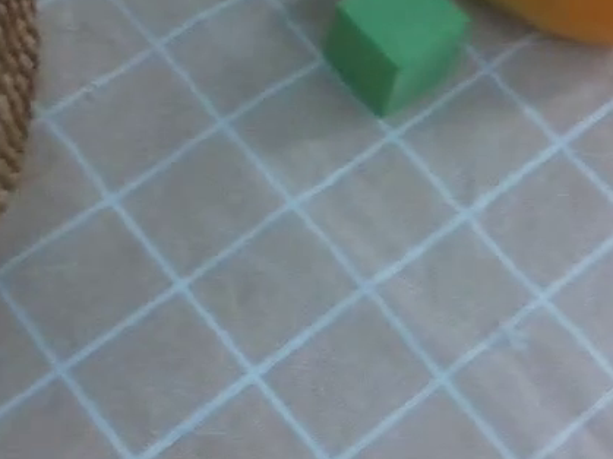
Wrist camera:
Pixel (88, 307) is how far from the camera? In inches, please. Around 16.8 inches.
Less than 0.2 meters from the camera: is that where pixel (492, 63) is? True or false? false
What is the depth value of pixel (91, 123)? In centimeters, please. The depth is 45.9 centimeters.
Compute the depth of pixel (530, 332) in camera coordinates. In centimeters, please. I'd say 45.0 centimeters.
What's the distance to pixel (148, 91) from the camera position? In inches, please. 18.5 inches, roughly.
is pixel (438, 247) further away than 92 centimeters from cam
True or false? false
